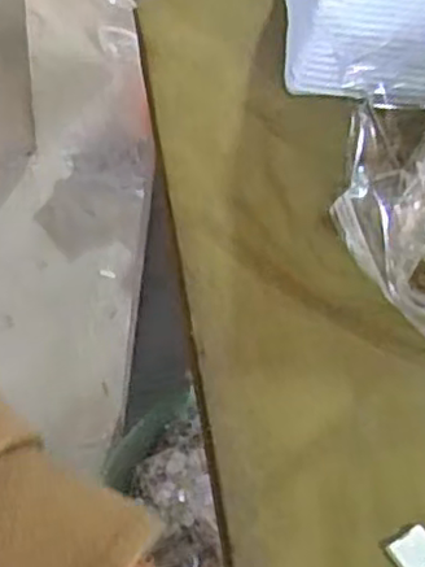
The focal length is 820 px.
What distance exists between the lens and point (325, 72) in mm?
475

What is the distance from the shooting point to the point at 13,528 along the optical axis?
220 mm

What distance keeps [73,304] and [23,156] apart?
245mm

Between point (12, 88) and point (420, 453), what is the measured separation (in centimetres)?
92.6

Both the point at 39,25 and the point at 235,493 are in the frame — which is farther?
the point at 39,25

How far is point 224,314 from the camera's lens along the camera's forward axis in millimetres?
404

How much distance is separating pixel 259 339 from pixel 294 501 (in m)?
0.077

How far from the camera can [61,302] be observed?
1304 millimetres

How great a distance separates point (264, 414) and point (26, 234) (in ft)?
3.290

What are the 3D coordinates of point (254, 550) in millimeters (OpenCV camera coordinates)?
(17, 112, 348)

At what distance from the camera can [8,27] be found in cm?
106.1

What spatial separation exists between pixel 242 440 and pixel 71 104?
1281 mm

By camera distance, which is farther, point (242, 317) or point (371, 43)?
point (371, 43)

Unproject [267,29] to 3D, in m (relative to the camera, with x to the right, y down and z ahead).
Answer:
(0.034, -0.158, 0.517)

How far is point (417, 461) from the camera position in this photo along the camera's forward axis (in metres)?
0.381

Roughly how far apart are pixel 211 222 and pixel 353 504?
0.515 ft

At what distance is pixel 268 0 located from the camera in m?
0.527

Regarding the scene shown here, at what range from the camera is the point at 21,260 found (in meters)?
1.323

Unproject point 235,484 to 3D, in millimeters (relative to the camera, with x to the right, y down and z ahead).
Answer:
(10, 88, 363)

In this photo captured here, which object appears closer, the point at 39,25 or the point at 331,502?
the point at 331,502

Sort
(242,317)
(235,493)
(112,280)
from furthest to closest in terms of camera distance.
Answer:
(112,280) > (242,317) > (235,493)

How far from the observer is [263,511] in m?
0.357

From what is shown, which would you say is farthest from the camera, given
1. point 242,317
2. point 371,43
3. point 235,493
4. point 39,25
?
point 39,25
